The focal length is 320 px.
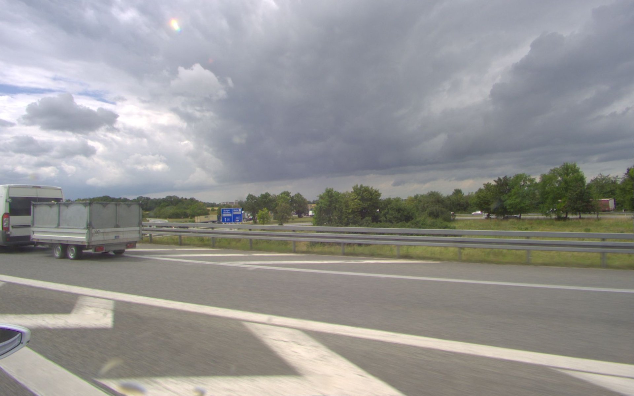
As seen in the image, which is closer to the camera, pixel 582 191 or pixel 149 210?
pixel 149 210

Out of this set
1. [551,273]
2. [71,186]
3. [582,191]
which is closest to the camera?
[551,273]

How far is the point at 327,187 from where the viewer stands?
63.2 meters

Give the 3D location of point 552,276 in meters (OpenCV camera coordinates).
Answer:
(5.65, 1.67, 7.80)

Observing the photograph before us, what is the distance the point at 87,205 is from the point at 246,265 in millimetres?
5219

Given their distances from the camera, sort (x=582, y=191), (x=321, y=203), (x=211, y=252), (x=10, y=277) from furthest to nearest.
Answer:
(x=582, y=191)
(x=321, y=203)
(x=211, y=252)
(x=10, y=277)

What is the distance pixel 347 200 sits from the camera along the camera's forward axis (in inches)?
2415

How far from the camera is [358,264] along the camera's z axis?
31.0ft

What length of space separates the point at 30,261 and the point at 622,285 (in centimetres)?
1516

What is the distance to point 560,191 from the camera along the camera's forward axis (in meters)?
77.5

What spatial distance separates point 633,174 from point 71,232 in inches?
3400

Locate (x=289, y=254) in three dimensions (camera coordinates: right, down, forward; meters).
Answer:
(-0.99, 1.73, 11.46)

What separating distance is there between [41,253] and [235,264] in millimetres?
7754

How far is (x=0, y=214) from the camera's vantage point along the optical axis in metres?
11.6

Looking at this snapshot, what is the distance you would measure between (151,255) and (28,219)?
16.2 ft

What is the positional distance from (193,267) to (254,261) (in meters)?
1.84

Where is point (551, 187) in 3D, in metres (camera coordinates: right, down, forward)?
(56.32, -3.73, 78.09)

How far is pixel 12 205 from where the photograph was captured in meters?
11.3

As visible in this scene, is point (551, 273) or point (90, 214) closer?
point (551, 273)

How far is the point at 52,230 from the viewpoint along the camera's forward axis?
10.5 m

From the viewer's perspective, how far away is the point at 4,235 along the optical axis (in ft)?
37.6

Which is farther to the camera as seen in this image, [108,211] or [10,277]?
[108,211]

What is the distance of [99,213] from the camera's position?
9588mm
